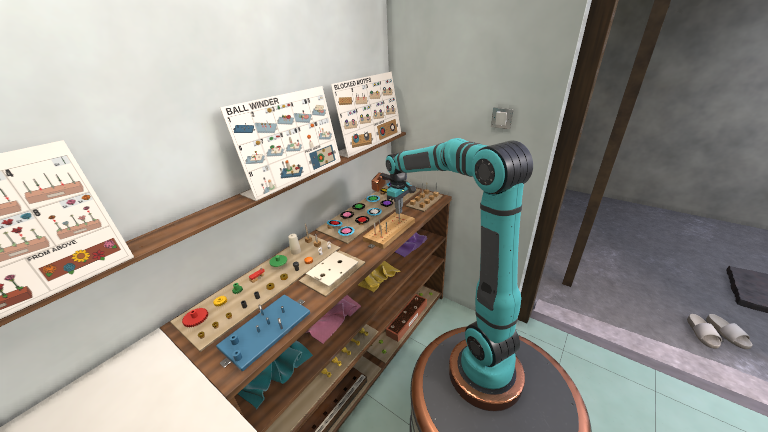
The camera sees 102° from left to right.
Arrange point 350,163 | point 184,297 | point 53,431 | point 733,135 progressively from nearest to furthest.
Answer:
point 53,431 → point 184,297 → point 350,163 → point 733,135

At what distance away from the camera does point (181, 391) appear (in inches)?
32.16

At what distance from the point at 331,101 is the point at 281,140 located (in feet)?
1.175

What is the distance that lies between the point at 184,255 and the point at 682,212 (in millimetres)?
4084

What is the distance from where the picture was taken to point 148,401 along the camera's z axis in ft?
2.618

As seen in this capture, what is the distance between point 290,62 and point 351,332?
1.056m

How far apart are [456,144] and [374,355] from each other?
48.72 inches

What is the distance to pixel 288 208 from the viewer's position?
4.312 feet

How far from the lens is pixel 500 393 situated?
1043 mm

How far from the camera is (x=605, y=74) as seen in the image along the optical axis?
2937 mm

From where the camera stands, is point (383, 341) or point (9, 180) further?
point (383, 341)

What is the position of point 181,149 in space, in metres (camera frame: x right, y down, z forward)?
(-0.597, -0.196, 0.926)

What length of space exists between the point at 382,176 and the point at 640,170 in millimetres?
3087

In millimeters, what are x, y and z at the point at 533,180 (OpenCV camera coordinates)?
(673, -160, 1413)

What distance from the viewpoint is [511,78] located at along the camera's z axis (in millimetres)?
1287

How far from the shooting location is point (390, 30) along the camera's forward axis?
4.936 ft

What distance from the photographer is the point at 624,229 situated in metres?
2.845

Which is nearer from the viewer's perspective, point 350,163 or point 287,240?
point 287,240

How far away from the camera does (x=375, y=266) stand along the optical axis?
1234 mm

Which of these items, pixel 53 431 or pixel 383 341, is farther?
pixel 383 341

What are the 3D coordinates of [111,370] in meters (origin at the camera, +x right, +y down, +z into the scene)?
(-0.762, 0.432, 0.878)

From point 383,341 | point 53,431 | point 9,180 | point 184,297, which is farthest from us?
point 383,341

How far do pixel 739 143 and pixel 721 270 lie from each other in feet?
3.754
